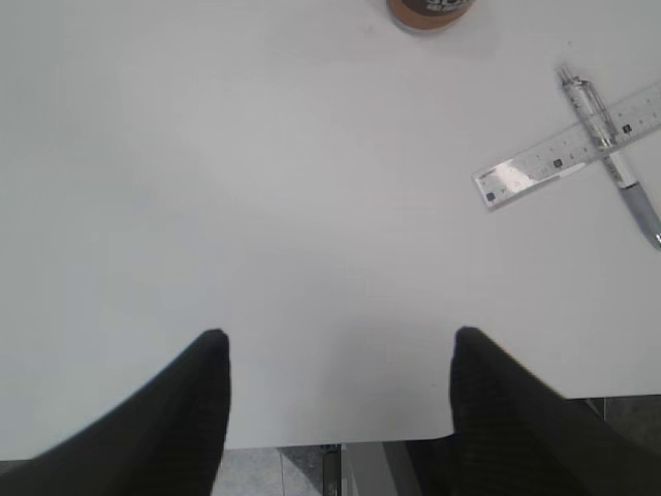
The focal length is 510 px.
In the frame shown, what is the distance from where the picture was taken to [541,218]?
0.36m

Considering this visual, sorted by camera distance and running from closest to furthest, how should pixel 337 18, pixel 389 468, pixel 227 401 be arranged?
1. pixel 227 401
2. pixel 337 18
3. pixel 389 468

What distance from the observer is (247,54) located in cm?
34.4

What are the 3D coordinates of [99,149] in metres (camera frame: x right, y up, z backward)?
(-0.156, 0.056, -0.344)

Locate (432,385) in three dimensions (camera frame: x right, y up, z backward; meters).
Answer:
(0.072, -0.109, -0.362)

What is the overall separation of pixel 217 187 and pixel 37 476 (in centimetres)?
29.4

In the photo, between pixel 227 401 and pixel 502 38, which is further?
pixel 502 38

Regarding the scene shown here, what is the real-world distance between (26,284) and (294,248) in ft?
0.60

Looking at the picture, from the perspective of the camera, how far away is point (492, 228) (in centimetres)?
35.8

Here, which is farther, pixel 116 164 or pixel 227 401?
pixel 116 164

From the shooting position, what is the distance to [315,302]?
1.168 ft

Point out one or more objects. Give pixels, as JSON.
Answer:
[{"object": "grey-and-clear pen", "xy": [610, 146]}, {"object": "clear ruler", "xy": [573, 150]}]

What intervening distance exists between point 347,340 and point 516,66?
0.731ft

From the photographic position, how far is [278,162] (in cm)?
34.9

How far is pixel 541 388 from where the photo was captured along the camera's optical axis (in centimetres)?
9.0

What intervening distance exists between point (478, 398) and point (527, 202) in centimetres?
28.4

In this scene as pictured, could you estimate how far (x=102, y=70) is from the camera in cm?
34.1

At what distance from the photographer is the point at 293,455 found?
106.5cm
